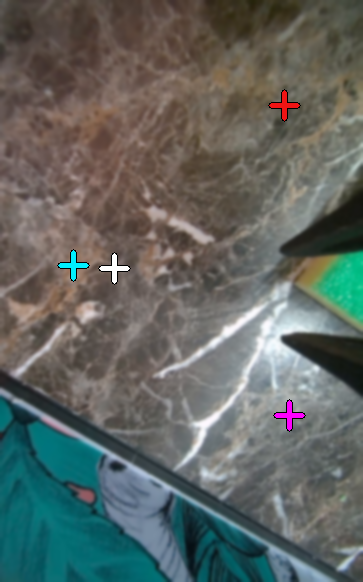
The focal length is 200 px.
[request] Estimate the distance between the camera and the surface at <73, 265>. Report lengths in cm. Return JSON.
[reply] {"answer_cm": 11.8}
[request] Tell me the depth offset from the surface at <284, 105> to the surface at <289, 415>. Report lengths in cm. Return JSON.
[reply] {"answer_cm": 3.1}
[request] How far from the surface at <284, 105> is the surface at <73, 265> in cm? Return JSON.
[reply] {"answer_cm": 13.9}
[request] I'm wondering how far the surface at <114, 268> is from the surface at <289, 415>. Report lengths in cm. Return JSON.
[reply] {"answer_cm": 14.6}
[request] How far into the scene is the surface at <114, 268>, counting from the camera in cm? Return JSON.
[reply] {"answer_cm": 11.9}
